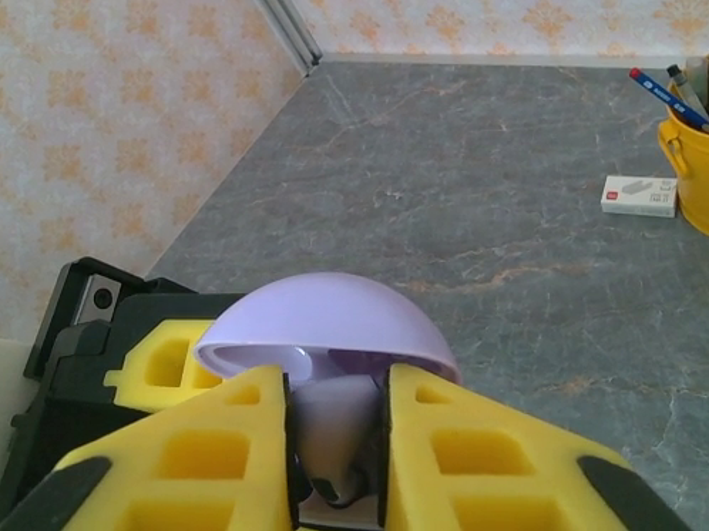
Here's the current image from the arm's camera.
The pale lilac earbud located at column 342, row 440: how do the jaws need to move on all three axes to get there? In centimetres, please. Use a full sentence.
The move that takes the tool tip to the pale lilac earbud located at column 342, row 440, in its own frame, is 0.0 cm to the left, 0.4 cm down and 0.5 cm back.
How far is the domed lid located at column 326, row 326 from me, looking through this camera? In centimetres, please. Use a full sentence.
The camera depth at the domed lid located at column 326, row 326 is 9.0 cm.
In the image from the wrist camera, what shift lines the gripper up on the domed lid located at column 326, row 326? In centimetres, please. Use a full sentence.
Aiming the tool tip at the domed lid located at column 326, row 326 without moving forward requires 0.3 cm to the left and 1.3 cm up.
